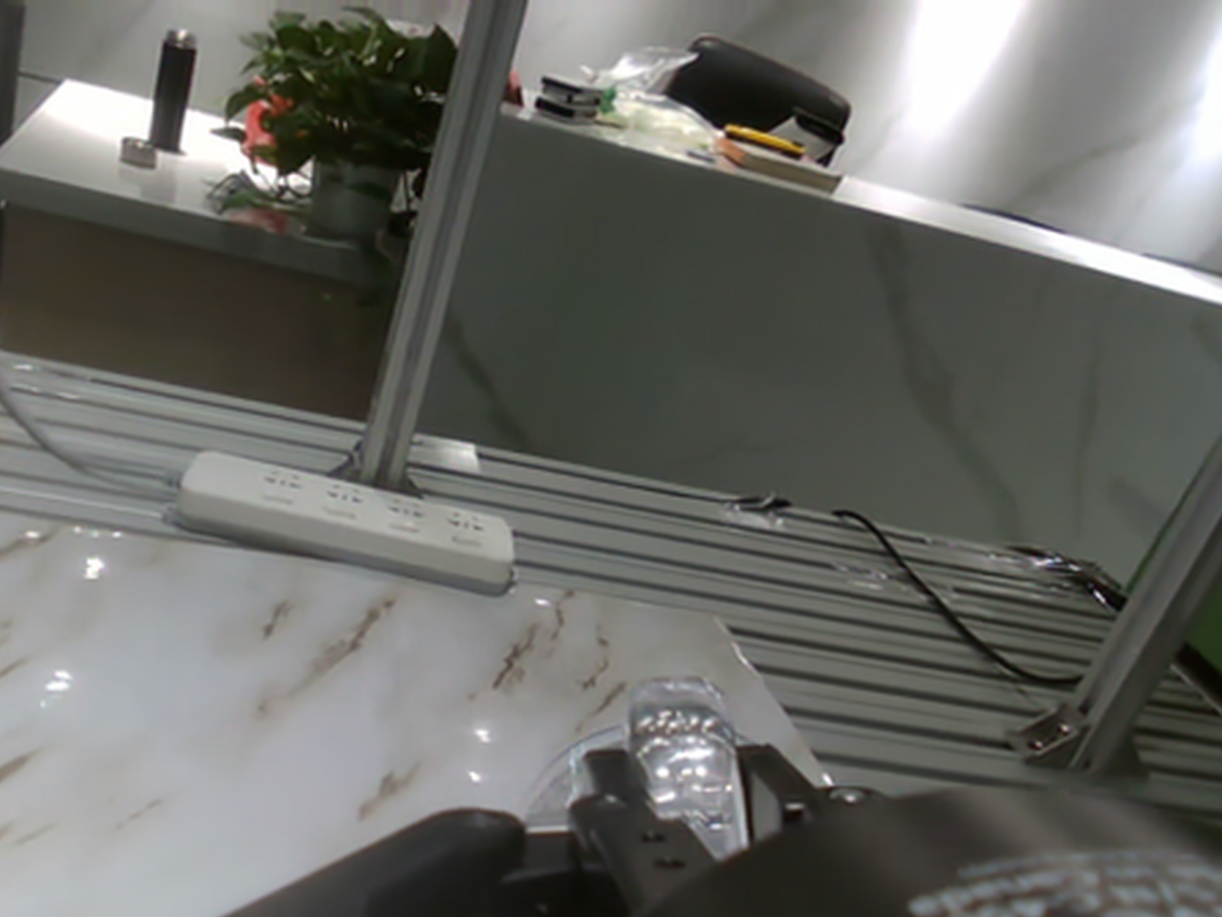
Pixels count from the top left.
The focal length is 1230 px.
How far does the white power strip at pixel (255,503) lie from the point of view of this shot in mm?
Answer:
793 millimeters
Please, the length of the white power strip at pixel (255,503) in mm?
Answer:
221 millimeters
